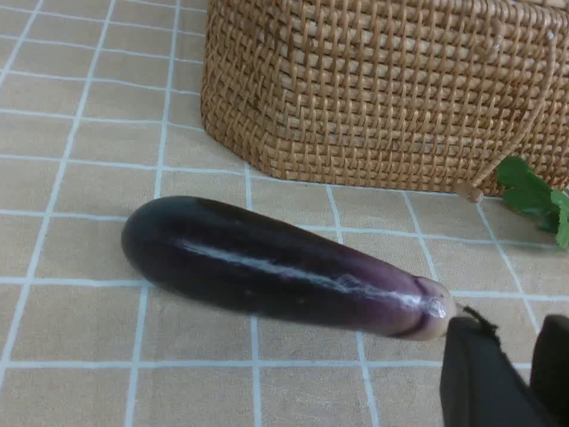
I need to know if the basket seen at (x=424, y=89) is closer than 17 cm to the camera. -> no
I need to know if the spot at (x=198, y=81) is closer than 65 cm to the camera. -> yes
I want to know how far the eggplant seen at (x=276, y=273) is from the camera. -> Its depth is about 21.4 cm.
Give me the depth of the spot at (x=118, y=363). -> That's 21.8 cm.
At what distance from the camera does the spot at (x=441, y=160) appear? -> The depth is 30.4 cm.
